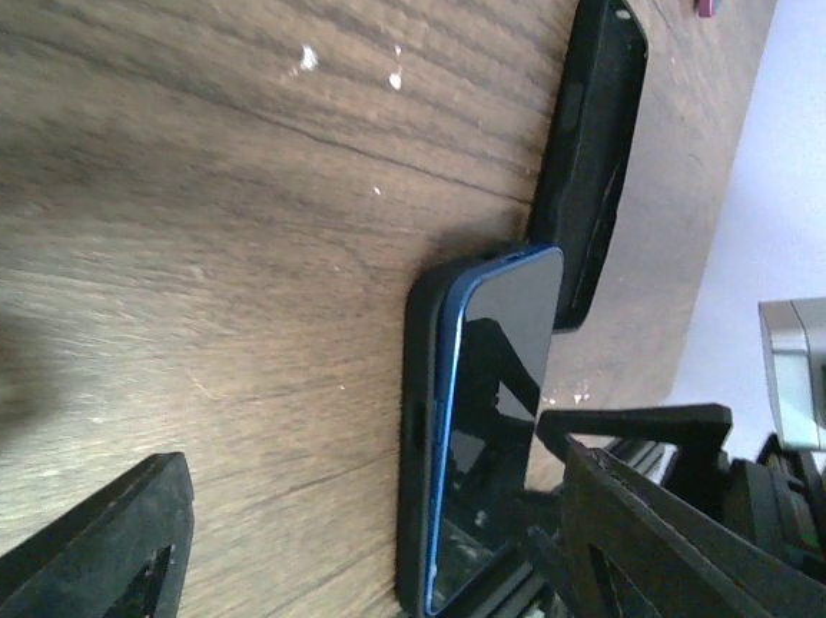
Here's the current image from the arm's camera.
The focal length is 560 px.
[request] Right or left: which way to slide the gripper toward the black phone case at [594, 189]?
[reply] Right.
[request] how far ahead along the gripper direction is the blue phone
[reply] 4.0 in.
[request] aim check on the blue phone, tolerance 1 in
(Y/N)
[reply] N.
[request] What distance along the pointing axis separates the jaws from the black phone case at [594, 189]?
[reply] 7.9 in.
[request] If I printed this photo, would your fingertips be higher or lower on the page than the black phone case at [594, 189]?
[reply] Lower.
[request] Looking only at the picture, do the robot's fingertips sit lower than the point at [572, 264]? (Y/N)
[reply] Y.
